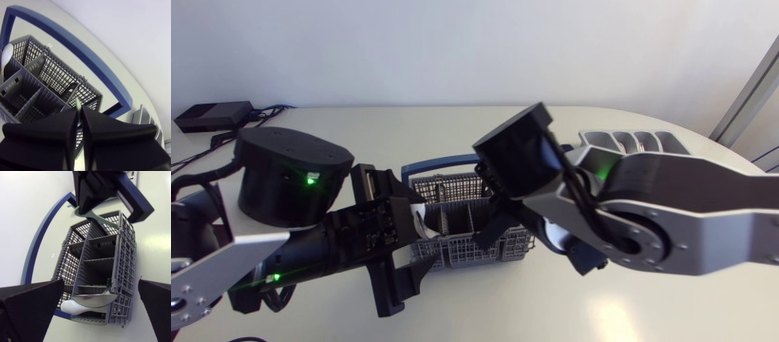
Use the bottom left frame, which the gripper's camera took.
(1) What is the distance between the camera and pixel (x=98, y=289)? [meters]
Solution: Roughly 0.195m.
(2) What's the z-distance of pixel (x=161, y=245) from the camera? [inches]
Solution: Roughly 10.1in.
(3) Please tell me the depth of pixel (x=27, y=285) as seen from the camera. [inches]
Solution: Roughly 2.8in.
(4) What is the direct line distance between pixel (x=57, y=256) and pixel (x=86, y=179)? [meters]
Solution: Roughly 0.425m.
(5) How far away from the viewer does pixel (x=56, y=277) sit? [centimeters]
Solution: Roughly 26.6cm.
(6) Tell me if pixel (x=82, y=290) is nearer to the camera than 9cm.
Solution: No.
